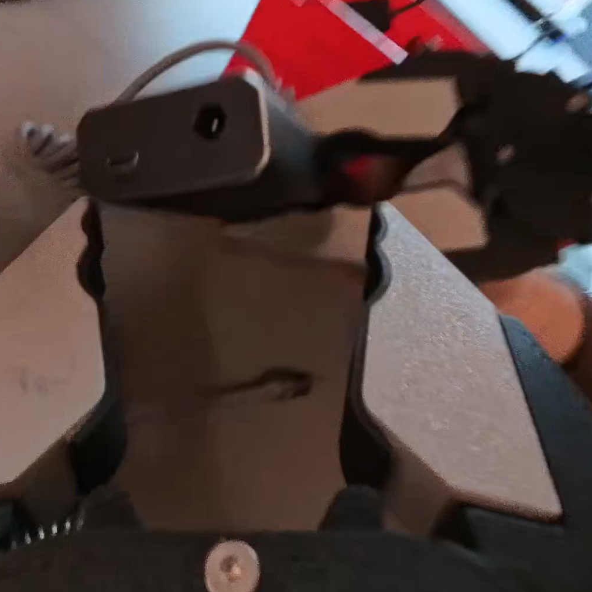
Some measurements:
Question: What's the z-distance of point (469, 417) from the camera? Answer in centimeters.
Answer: 7.7 centimeters

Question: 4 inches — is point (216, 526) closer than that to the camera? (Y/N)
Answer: N

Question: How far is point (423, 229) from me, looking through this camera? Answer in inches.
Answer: 7.4 inches

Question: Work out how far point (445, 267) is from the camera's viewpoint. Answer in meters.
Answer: 0.106 meters

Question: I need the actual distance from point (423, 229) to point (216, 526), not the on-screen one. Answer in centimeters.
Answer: 13.7 centimeters

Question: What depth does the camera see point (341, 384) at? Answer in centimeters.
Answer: 26.7 centimeters

